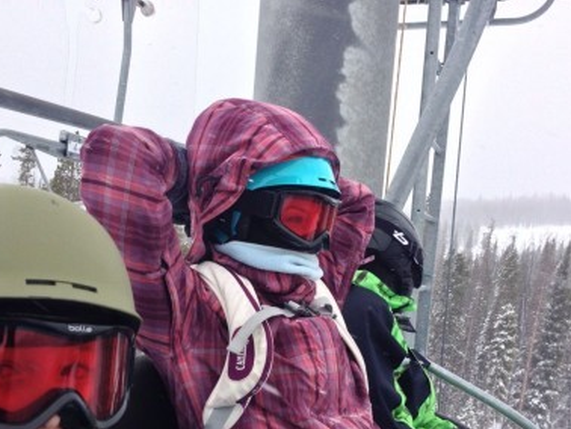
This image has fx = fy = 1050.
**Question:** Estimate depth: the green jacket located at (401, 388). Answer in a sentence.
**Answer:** The distance from the camera to the green jacket located at (401, 388) is 203 cm.

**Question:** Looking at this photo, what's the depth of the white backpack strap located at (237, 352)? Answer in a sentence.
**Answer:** From where the picture was taken, the white backpack strap located at (237, 352) is about 160 cm away.

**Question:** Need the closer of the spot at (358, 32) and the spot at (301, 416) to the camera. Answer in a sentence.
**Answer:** For the spot at (358, 32) versus the spot at (301, 416), closer to the camera is the spot at (301, 416).

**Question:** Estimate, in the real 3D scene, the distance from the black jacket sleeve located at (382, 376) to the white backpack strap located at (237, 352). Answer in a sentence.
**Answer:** Between the black jacket sleeve located at (382, 376) and the white backpack strap located at (237, 352), the distance is 38 cm.

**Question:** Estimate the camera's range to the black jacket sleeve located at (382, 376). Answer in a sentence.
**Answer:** The distance from the camera to the black jacket sleeve located at (382, 376) comes out to 188 cm.

